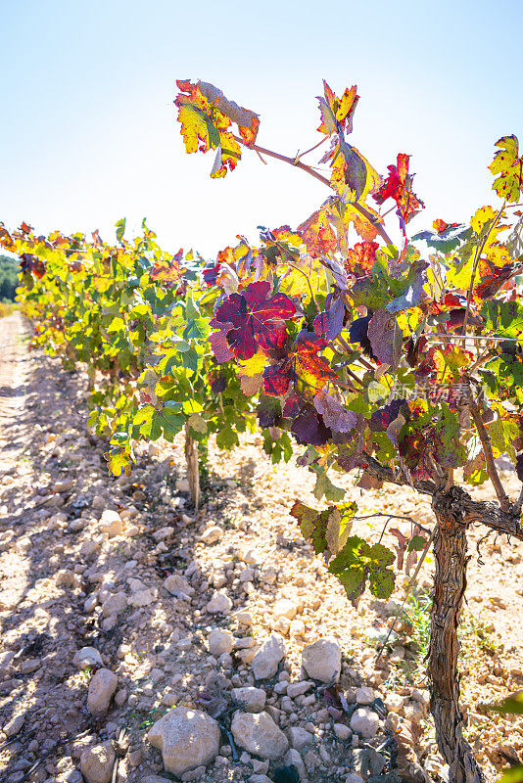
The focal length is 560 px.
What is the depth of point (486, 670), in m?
1.60
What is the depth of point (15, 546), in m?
2.38
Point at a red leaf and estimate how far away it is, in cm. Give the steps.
Pixel: (254, 319)
Opposite edges: (226, 334), (291, 300)
Apparent size = √((291 − 226)² + (334 − 300)²) = 73 px
True size ≈ 11.4 cm
Distance from the camera = focal length × true size ÷ apparent size = 560 × 11.4 ÷ 73 = 87.5 cm
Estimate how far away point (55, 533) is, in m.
2.47
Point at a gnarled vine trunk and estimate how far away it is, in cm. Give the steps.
Pixel: (192, 468)
Opposite edges: (186, 425), (197, 510)
Apparent size = √((197 − 186)² + (510 − 425)²) = 86 px
True size ≈ 39.5 cm
Distance from the camera = focal length × true size ÷ apparent size = 560 × 39.5 ÷ 86 = 257.2 cm
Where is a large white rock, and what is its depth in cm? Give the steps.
Pixel: (185, 739)
Opposite edges: (149, 741), (219, 736)
Apparent size = √((219 − 149)² + (741 − 736)²) = 70 px
True size ≈ 17.1 cm
Distance from the camera = focal length × true size ÷ apparent size = 560 × 17.1 ÷ 70 = 136.8 cm
